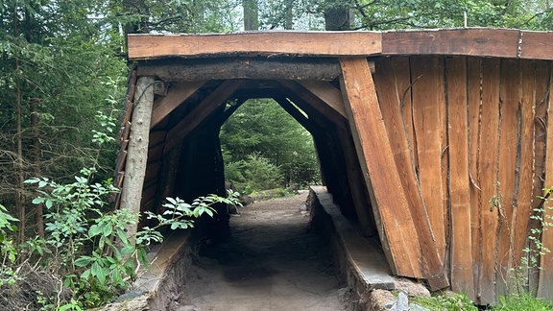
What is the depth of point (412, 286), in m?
4.43
